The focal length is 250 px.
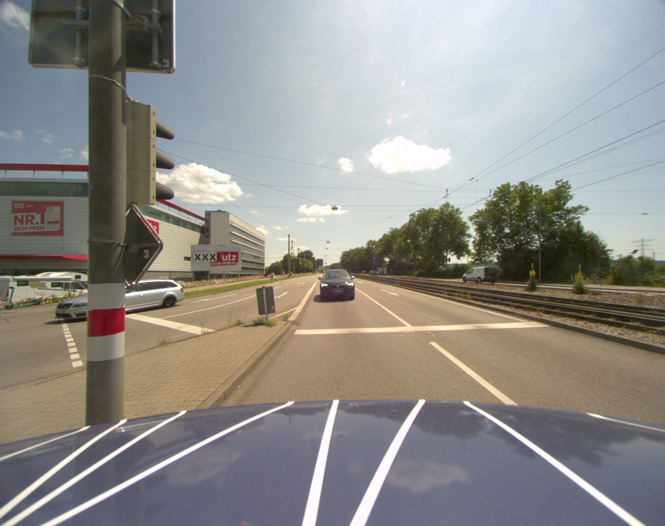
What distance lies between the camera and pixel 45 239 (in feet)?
201

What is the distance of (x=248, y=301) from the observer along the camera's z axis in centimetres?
1494

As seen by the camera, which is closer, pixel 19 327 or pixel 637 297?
pixel 19 327

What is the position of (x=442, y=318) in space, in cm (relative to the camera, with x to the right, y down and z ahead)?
(339, 173, 773)

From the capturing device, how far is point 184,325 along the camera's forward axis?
858cm

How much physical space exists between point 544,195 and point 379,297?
108 ft

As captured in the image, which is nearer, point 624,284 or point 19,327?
point 19,327

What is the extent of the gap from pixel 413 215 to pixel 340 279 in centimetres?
5854

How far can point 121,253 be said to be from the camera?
2597 mm

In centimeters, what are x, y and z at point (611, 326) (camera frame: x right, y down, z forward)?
(773, 175, 684)

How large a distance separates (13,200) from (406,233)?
310ft

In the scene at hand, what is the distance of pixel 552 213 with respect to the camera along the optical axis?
3411 cm

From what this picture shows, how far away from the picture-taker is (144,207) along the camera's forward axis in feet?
9.29

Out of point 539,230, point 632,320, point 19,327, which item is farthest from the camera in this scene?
point 539,230

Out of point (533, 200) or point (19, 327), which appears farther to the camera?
point (533, 200)

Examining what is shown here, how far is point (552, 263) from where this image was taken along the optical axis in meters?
31.1

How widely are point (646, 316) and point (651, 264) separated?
2463cm

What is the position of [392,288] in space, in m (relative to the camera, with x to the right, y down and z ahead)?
(4.85, 2.05, 20.23)

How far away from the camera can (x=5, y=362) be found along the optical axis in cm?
537

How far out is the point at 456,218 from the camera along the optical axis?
53.3 m

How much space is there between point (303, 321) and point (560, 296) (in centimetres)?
1595

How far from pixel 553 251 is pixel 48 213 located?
99236mm

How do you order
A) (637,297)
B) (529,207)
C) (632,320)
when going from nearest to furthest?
(632,320) → (637,297) → (529,207)
